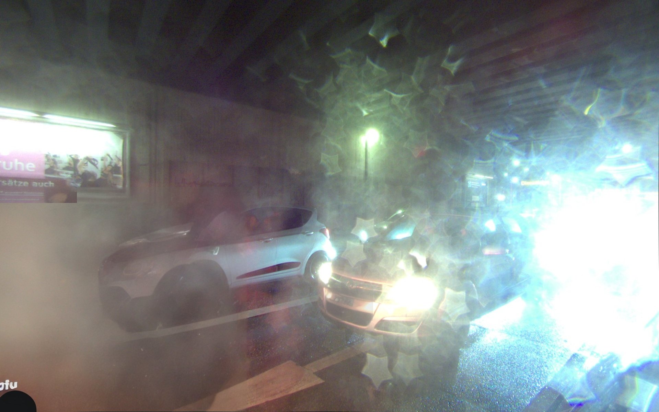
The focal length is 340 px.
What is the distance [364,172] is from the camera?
16547 mm

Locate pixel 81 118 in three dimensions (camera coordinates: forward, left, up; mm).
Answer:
(8458, 6049, 1988)

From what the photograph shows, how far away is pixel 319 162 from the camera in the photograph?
14622 millimetres

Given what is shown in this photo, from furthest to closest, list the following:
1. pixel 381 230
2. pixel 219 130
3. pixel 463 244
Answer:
pixel 219 130 → pixel 381 230 → pixel 463 244

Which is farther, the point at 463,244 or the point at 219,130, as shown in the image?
the point at 219,130

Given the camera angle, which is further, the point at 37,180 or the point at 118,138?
the point at 118,138

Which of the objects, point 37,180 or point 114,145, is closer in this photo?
point 37,180

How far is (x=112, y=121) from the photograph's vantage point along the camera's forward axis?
31.1ft

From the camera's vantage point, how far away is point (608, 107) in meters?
13.5

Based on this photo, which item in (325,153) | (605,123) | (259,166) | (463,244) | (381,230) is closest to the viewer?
(463,244)

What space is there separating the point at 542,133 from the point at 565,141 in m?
3.81

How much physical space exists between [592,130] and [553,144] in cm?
373

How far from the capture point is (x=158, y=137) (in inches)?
407

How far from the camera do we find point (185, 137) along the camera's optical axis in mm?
10831

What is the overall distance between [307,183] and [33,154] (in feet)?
28.5

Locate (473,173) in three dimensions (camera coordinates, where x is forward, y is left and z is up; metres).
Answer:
(24.50, -10.68, 1.97)

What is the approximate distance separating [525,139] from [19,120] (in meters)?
23.5

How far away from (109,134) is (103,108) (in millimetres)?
709

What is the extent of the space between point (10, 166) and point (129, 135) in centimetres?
268

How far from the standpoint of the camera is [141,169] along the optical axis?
10.0m

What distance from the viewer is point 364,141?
16.6 meters

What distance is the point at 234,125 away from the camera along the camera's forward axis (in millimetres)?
11973

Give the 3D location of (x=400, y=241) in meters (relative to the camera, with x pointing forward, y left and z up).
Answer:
(5.19, -1.15, -0.57)
